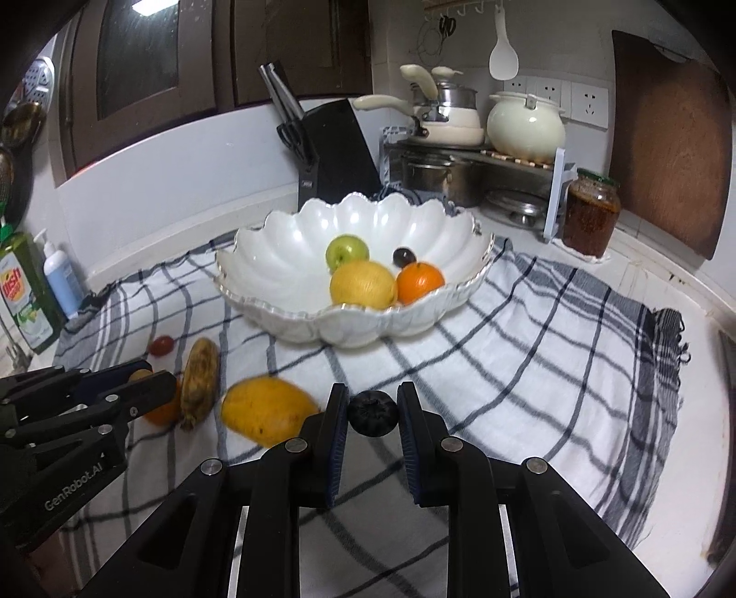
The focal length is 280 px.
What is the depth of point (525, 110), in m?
0.34
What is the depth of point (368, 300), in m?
0.23
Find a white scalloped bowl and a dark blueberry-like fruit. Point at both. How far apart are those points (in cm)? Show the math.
White scalloped bowl: pixel (274, 277), depth: about 32.2 cm
Dark blueberry-like fruit: pixel (371, 410), depth: about 11.1 cm
Gap across the image: about 14.3 cm
Depth gap = 32.2 - 11.1 = 21.1 cm
Distance = sqrt(gap across the image^2 + depth gap^2) = sqrt(14.3^2 + 21.1^2) = 25.5 cm
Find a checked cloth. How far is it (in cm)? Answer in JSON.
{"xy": [553, 366], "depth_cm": 21.2}
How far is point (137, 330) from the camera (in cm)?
27.9
